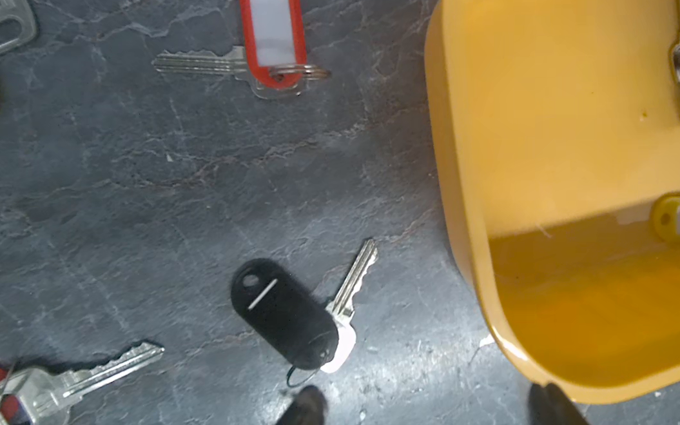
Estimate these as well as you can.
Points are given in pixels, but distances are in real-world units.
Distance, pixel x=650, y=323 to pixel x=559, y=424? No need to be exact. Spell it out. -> one hundred fifteen millimetres
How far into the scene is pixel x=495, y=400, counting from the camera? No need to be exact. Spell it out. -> two hundred three millimetres
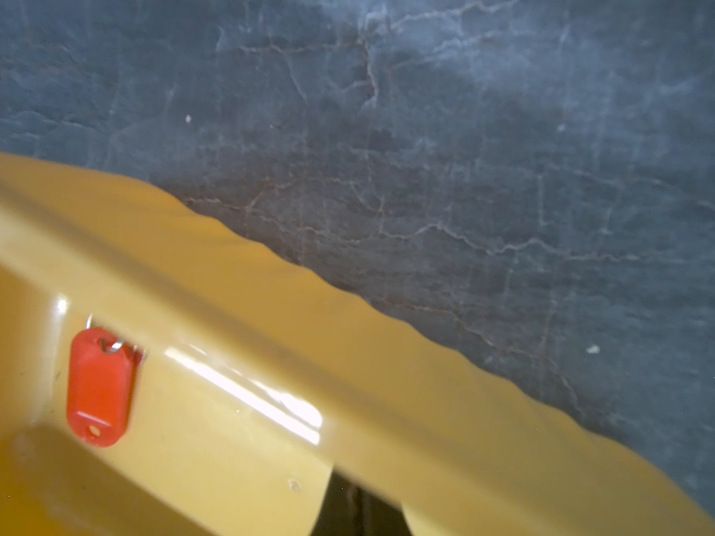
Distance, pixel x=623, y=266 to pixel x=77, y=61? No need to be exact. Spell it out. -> one hundred seventy-five millimetres
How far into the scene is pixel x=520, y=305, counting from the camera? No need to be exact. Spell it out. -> eighty-seven millimetres
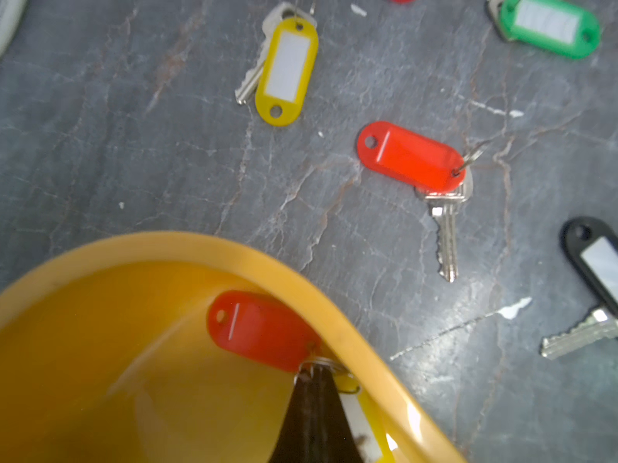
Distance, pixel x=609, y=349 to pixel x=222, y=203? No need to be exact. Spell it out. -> one hundred eighty-two millimetres
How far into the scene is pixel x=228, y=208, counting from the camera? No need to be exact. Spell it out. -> one hundred twenty millimetres
